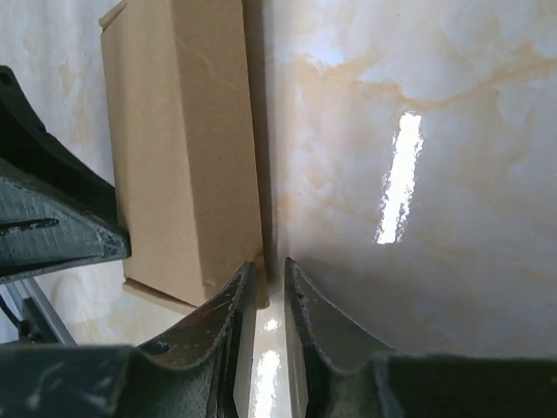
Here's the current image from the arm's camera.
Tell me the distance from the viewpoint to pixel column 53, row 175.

That's 22.0 centimetres.

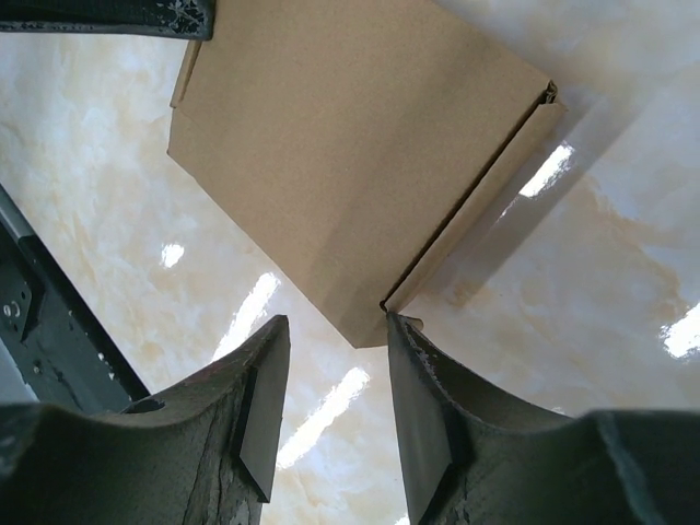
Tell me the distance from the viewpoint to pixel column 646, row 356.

That's 13.2 centimetres.

